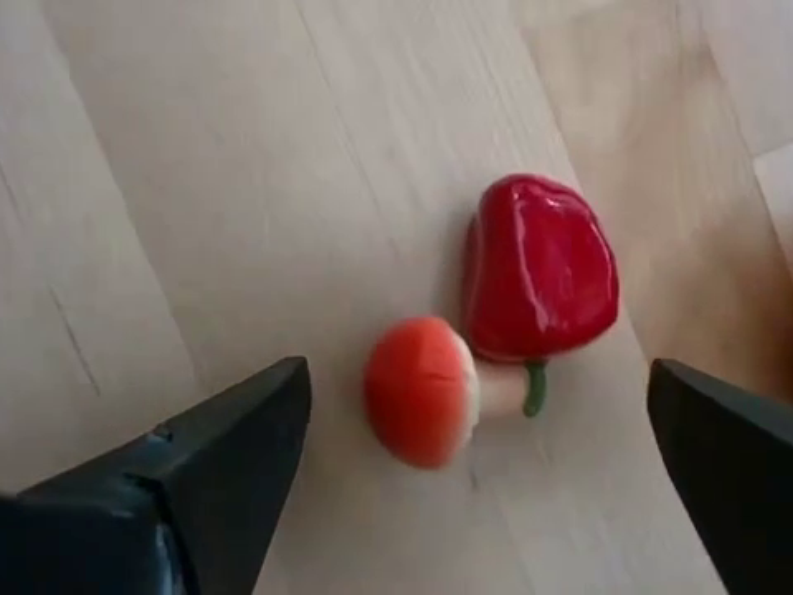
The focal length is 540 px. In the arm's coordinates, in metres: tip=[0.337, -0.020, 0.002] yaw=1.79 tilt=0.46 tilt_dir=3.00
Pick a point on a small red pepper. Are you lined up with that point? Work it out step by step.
Small red pepper: at (541, 270)
Spot straight below the gripper: (478, 388)
Gap right in the picture ≈ 0.009 m
Gap up in the picture ≈ 0.024 m
Picture right, in the arm's axes = (cos(yaw), sin(yaw)) = (cos(1.79), sin(1.79)) = (-0.217, 0.976)
Picture up, in the arm's axes = (-sin(yaw), cos(yaw)) = (-0.976, -0.217)
Move = gap right * picture right + gap up * picture up = 0.009 * (-0.217, 0.976) + 0.024 * (-0.976, -0.217) = (-0.025, 0.004) m
New position = tip + move = (0.337, -0.020) + (-0.025, 0.004) = (0.312, -0.016) m
Distance to move = sqrt((-0.025)^2 + 0.004^2) = 0.025 m
Lined up (within 0.02 m)? 0.025 >= 0.02, so no
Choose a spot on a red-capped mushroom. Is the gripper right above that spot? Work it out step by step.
Red-capped mushroom: at (427, 392)
Spot straight below the gripper: (478, 388)
Gap right in the picture ≈ -0.013 m
Gap up in the picture ≈ 0.001 m
Picture right, in the arm's axes = (cos(yaw), sin(yaw)) = (cos(1.79), sin(1.79)) = (-0.217, 0.976)
Picture up, in the arm's axes = (-sin(yaw), cos(yaw)) = (-0.976, -0.217)
Move = gap right * picture right + gap up * picture up = -0.013 * (-0.217, 0.976) + 0.001 * (-0.976, -0.217) = (0.002, -0.013) m
New position = tip + move = (0.337, -0.020) + (0.002, -0.013) = (0.339, -0.033) m
Distance to move = sqrt(0.002^2 + (-0.013)^2) = 0.013 m
Lined up (within 0.02 m)? 0.013 < 0.02, so yes
